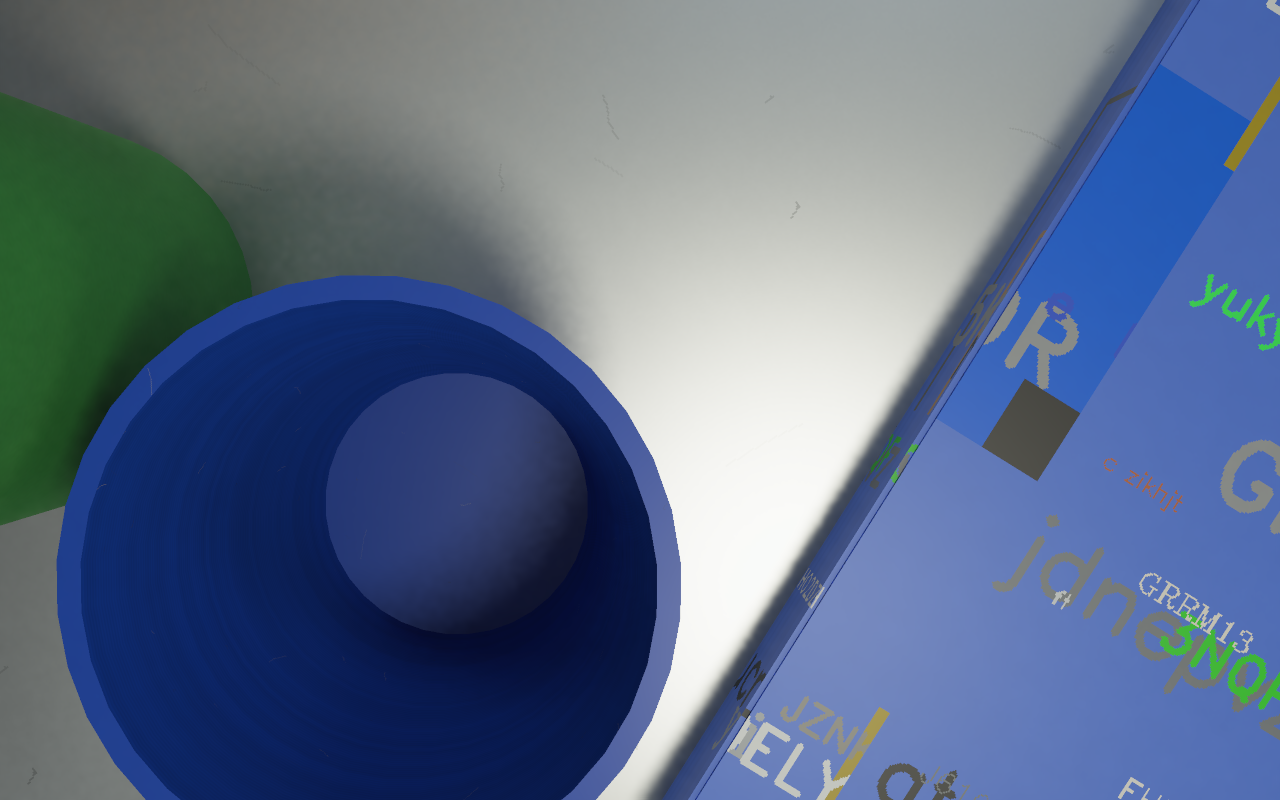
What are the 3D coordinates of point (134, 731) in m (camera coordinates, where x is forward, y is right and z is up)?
(0.173, -0.064, -0.042)

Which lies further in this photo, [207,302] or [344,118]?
[344,118]

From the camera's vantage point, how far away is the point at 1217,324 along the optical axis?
235 mm

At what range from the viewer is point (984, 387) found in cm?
23.5

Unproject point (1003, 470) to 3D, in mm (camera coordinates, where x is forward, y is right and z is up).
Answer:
(236, 63, -12)

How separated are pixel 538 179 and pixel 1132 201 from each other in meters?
0.105

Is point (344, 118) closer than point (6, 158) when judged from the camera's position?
No

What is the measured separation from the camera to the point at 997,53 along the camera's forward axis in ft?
0.828

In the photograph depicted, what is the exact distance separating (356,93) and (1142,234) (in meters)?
0.143

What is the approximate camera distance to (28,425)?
0.168 meters

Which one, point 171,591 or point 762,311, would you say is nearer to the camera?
point 171,591

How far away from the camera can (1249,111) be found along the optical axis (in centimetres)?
23.3

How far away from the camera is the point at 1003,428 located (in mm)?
235

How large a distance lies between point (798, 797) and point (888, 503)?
0.054 meters

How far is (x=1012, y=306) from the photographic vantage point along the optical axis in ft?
0.769

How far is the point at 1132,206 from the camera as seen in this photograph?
0.234 m

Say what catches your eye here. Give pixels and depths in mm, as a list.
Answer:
- cup (368, 557): 253 mm

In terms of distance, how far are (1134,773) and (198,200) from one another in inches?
7.61
